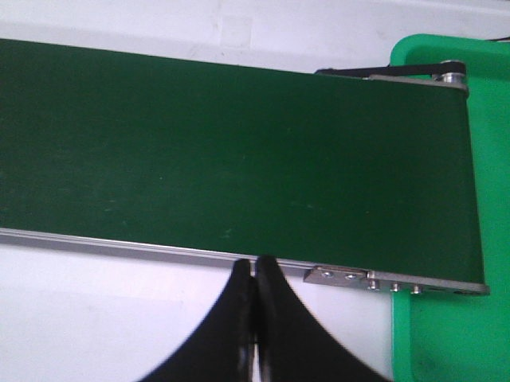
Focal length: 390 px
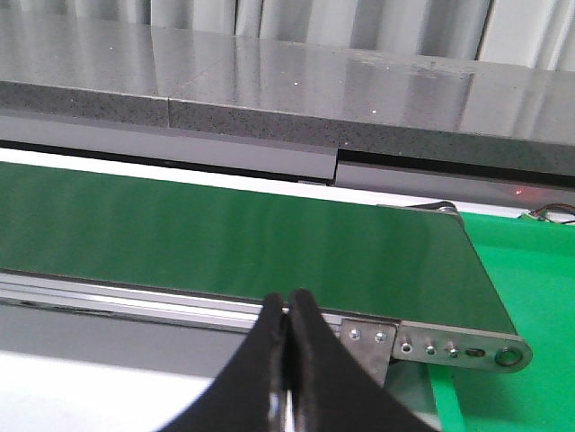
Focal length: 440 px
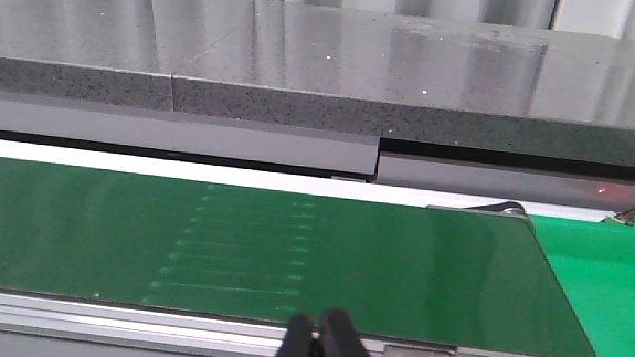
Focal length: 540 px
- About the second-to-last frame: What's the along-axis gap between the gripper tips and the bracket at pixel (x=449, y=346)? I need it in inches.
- 5.0 inches ahead.
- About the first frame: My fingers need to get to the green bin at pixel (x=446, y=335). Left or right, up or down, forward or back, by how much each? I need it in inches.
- Go 5.8 inches to the right, 5.9 inches down and 5.9 inches forward.
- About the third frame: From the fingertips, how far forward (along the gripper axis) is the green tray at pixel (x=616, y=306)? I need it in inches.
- About 11.1 inches, forward only.
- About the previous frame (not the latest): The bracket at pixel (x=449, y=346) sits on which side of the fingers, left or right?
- Right, I think.
